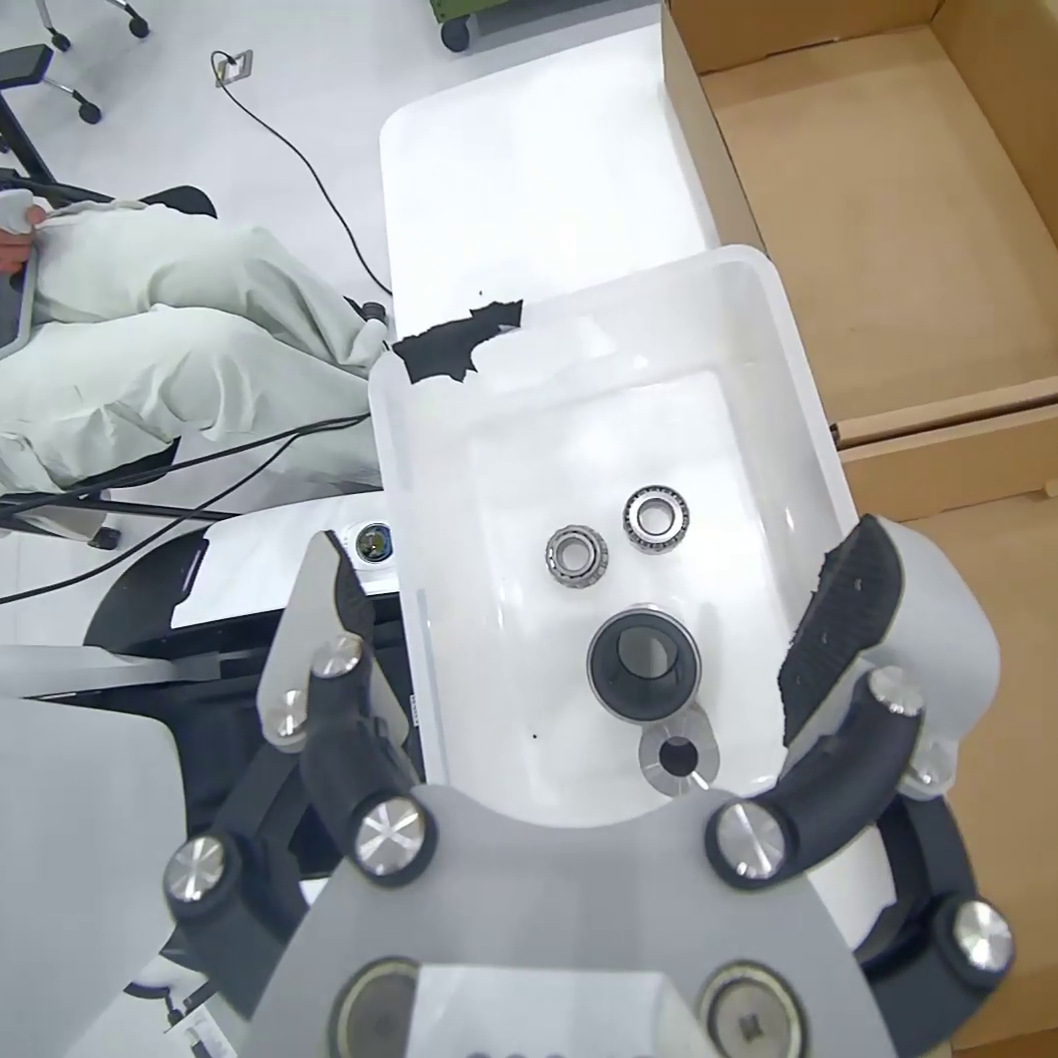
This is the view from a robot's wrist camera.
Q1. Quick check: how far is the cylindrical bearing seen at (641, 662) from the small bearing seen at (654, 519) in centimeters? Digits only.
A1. 9.2

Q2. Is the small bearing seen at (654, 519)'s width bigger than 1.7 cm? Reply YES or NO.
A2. YES

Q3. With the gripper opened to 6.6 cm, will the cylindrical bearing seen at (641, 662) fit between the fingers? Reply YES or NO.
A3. YES

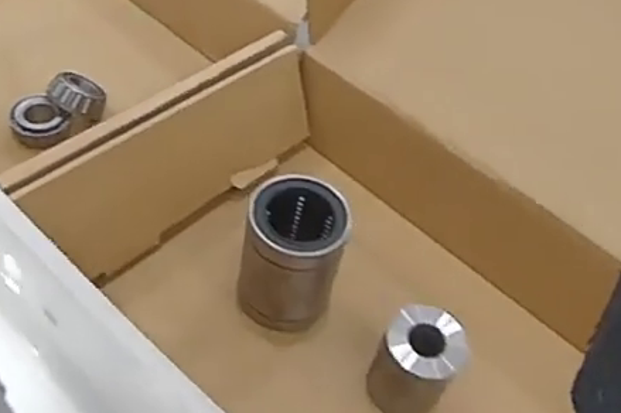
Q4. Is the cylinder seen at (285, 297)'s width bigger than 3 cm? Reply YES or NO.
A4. YES

